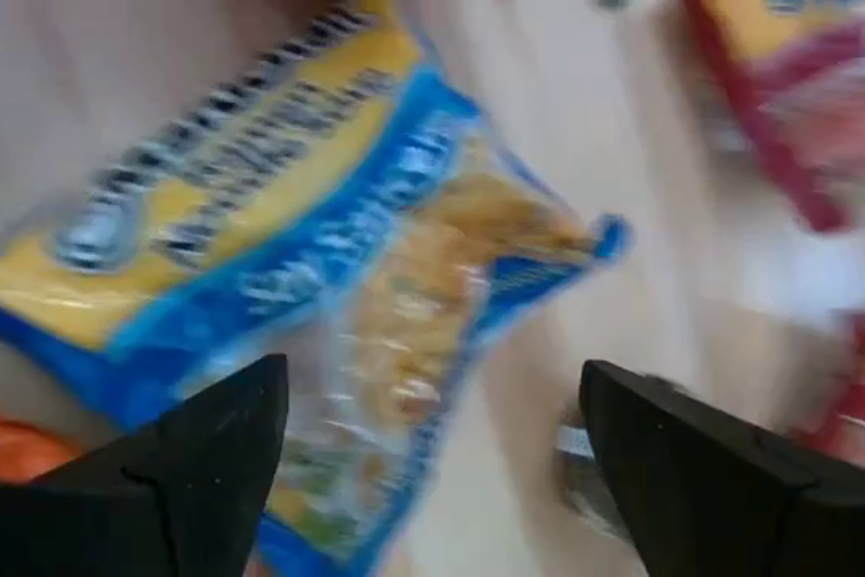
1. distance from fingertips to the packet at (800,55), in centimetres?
20.9
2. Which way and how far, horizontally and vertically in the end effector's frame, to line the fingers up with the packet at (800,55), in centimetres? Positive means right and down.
15.0, -7.1
